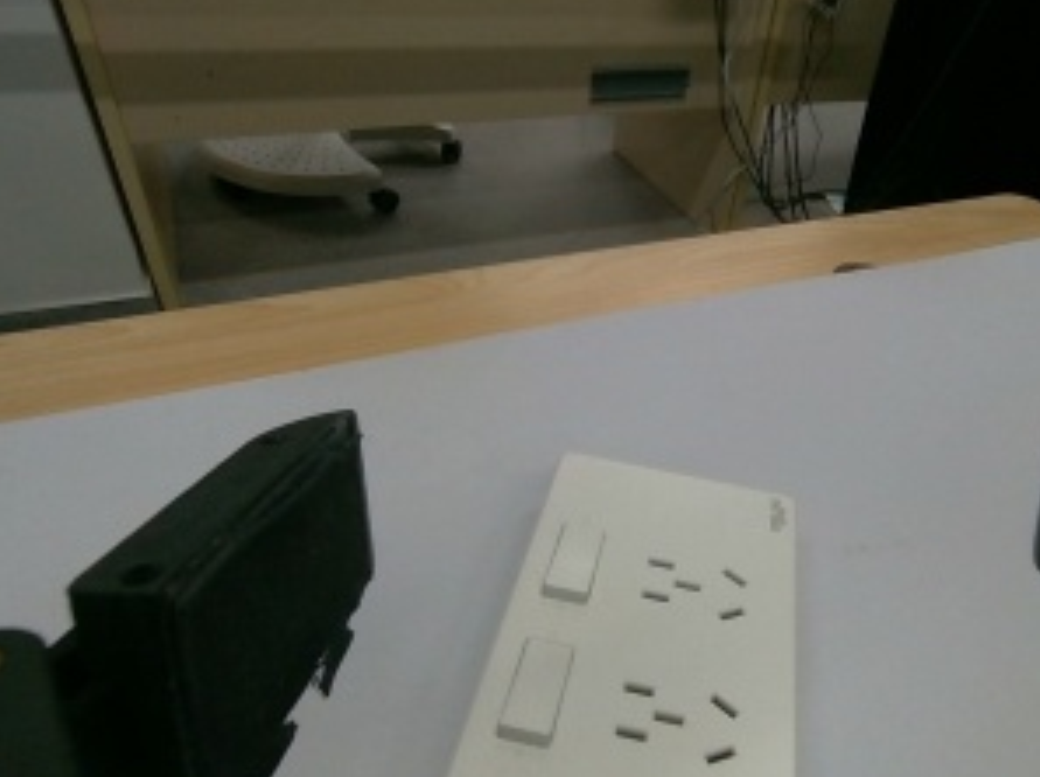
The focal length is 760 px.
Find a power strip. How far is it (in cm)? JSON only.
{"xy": [632, 715], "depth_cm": 19.7}
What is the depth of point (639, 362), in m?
0.358
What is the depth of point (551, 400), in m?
0.330
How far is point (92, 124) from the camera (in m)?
1.092
